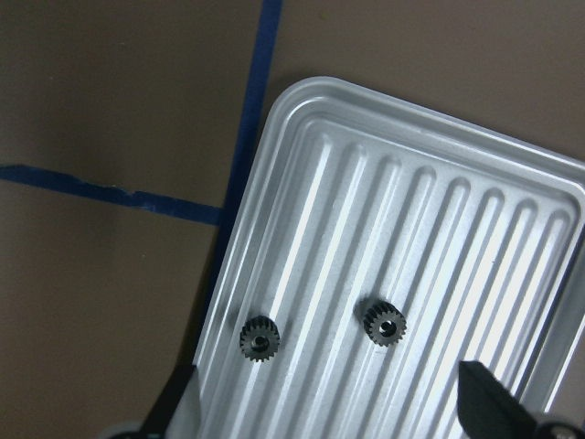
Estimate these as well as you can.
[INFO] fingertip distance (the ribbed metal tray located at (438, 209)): 11.5 cm
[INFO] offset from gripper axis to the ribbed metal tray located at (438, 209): right by 6.6 cm, then up by 5.7 cm
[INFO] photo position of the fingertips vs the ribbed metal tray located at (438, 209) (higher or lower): lower
